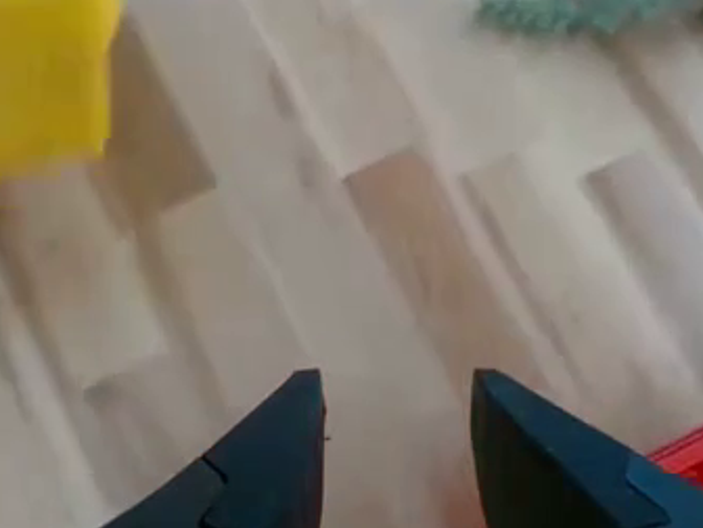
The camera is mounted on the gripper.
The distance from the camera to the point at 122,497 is 10 in.
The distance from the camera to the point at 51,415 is 10 in.
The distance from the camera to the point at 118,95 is 11 in.
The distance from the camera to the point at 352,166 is 11 in.
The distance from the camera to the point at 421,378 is 10 in.
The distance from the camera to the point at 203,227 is 11 in.
